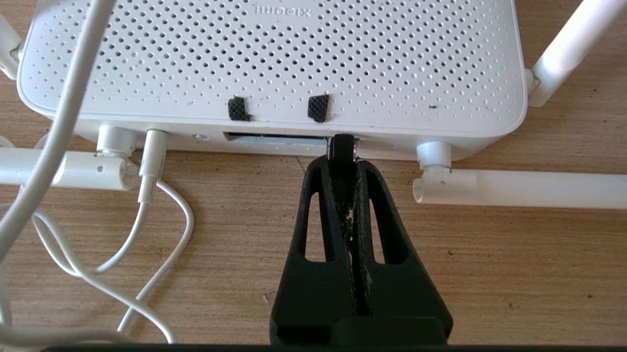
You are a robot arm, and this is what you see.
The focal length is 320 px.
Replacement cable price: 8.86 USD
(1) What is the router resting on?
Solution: A wood-grain surface
(2) farther from camera: point x=431, y=24 or point x=173, y=163?
Solution: point x=173, y=163
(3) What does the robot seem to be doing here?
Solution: It seems to be working at the edge of a router with its gripper, perhaps to plug in or unplug something.
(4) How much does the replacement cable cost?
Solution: 8.86 USD
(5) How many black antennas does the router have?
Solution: The router's antennas are white, not black.
